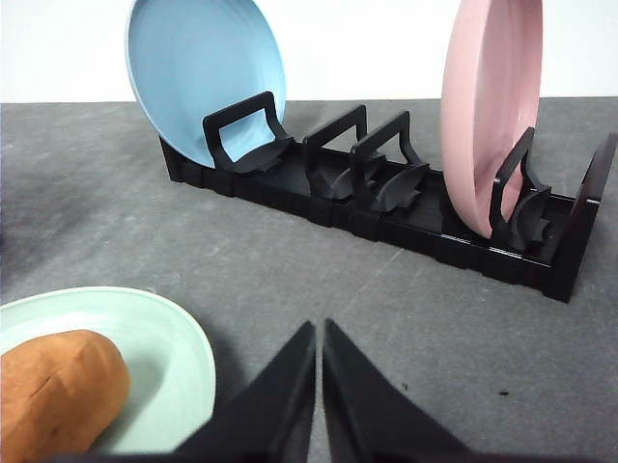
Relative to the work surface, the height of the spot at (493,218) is 44 mm.
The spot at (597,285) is 0 mm above the work surface.
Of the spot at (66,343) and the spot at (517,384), the spot at (66,343) is higher.
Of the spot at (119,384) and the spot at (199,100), the spot at (119,384) is lower.
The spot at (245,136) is 35 mm above the work surface.
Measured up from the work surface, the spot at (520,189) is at 24 mm.
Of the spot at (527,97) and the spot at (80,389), the spot at (527,97) is higher.
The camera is 213 mm above the work surface.
